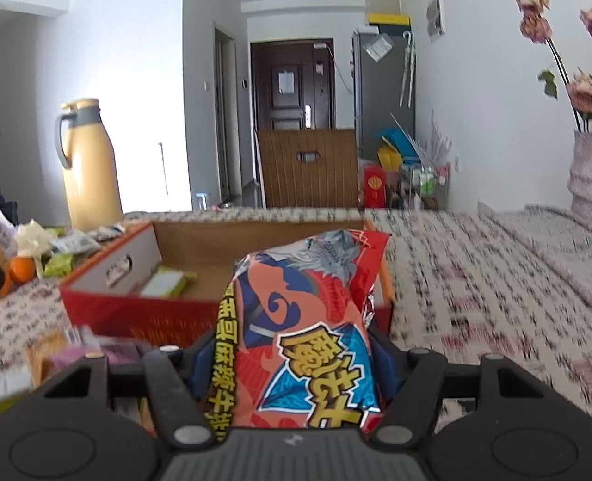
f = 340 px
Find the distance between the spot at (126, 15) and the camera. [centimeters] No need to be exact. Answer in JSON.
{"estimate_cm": 240}
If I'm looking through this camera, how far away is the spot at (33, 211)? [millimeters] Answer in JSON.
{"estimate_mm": 3181}
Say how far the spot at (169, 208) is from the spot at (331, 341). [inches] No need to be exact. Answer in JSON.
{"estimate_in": 123}
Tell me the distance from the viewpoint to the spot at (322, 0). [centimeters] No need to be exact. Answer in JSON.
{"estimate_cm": 384}
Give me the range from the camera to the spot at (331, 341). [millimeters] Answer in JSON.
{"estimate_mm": 119}
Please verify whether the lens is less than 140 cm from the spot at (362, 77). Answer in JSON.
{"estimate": false}
